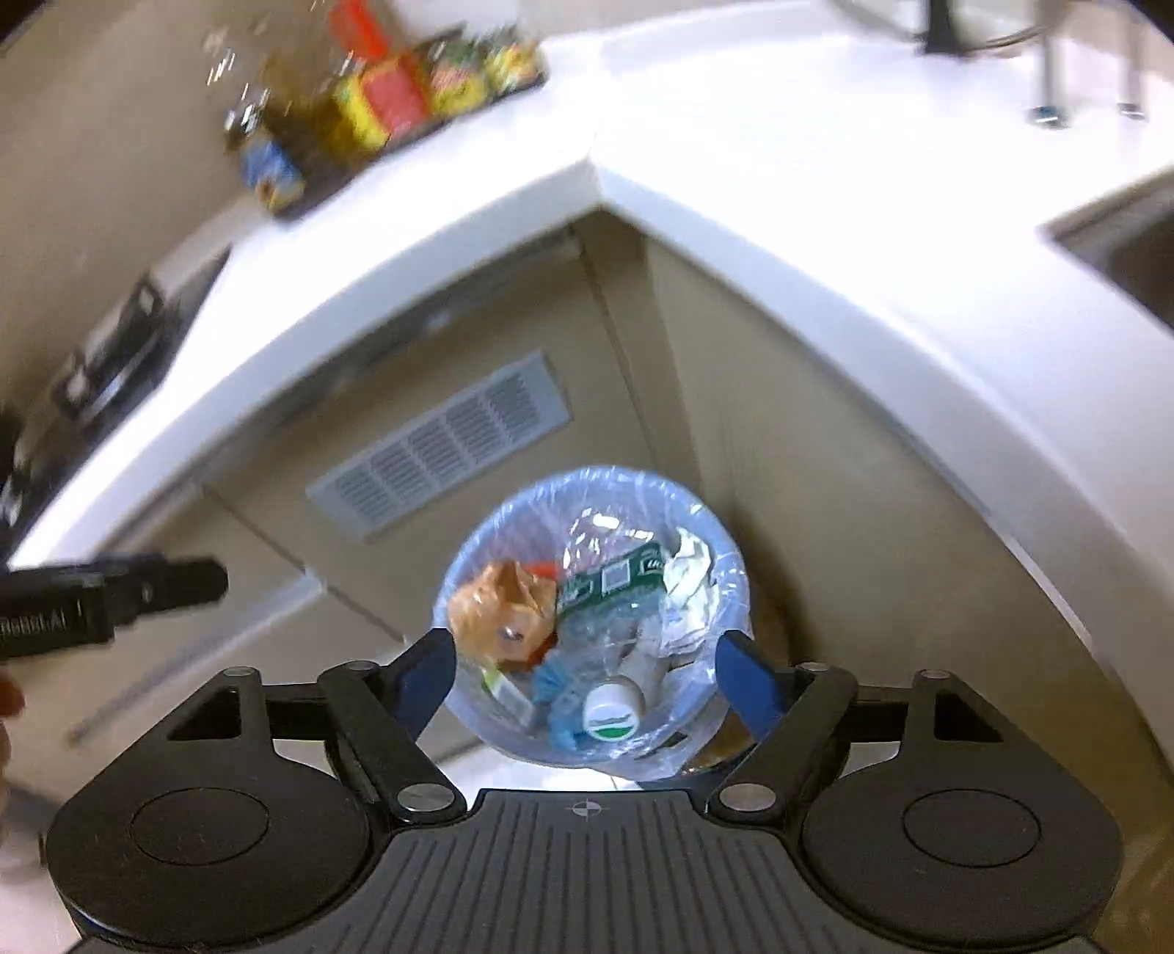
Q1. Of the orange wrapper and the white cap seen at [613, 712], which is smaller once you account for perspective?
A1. The white cap.

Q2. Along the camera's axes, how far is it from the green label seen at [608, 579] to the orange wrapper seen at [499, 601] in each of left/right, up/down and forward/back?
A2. 82 mm to the left, 16 mm down, 9 mm back.

